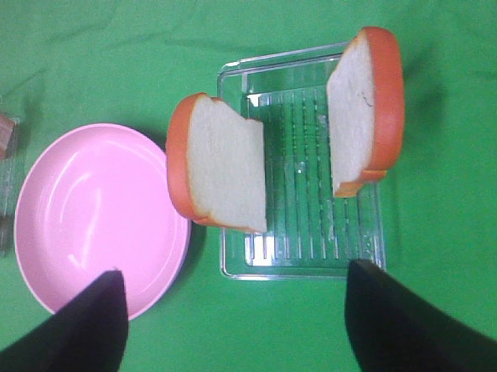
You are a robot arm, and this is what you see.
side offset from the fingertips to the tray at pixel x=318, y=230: Right by 8.8 cm
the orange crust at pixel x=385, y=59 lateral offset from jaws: Right by 10.2 cm
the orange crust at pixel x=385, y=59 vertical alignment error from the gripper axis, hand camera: Up by 5.2 cm
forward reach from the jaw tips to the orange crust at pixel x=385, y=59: 17.3 cm
